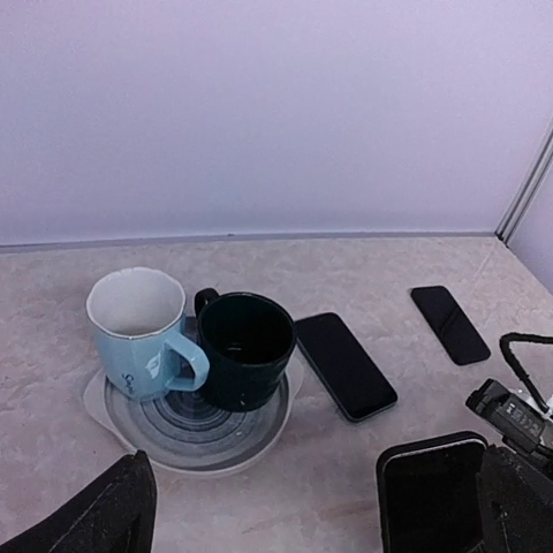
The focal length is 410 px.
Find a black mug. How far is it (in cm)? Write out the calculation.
Position in the image: (245, 331)
Endpoints: (245, 293), (245, 411)
Size in pixels = 411 − 293 = 118 px
Actual size ≈ 11.4 cm
Depth = focal length × actual size / size in pixels = 410 × 11.4 / 118 = 39.6 cm
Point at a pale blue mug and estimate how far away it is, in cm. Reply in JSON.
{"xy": [136, 305], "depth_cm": 34.9}
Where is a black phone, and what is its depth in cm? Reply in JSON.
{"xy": [356, 383], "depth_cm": 44.8}
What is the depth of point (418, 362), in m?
0.508
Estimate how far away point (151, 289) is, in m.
0.346
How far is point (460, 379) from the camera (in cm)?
49.7
